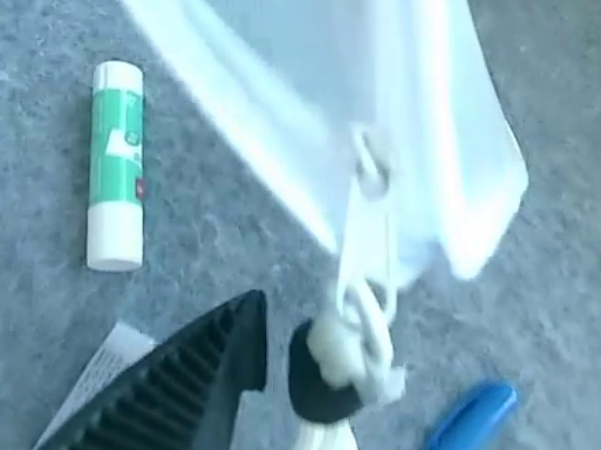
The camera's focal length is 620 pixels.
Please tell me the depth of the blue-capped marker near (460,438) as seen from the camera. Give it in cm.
23.0

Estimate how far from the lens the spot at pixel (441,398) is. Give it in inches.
9.6

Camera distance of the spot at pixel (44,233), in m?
0.241

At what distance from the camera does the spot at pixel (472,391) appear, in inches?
9.6

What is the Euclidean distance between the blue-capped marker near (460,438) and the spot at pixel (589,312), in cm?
8.2

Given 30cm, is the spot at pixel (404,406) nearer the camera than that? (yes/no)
yes

